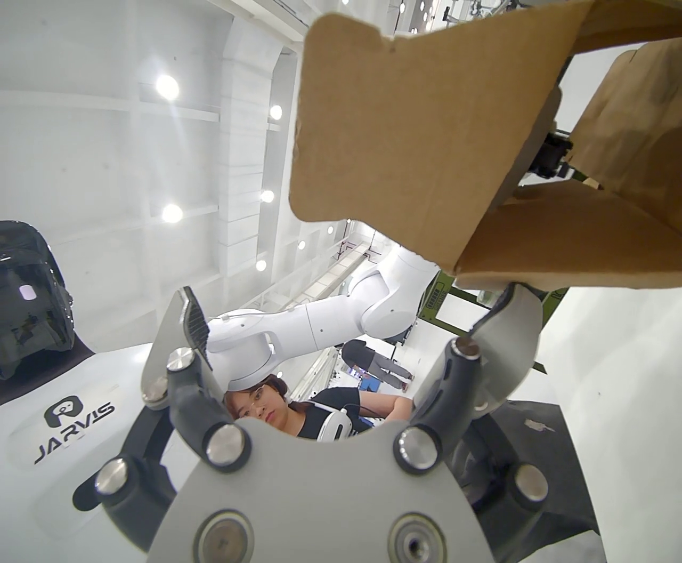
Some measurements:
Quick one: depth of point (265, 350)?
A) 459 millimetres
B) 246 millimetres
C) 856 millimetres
A
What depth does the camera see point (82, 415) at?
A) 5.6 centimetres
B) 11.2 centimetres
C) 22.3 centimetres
C
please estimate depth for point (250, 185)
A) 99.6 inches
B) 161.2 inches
B
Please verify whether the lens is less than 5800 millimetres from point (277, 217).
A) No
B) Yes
B
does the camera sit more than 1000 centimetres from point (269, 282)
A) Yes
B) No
B
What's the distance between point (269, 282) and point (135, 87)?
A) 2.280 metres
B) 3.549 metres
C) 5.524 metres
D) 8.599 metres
B
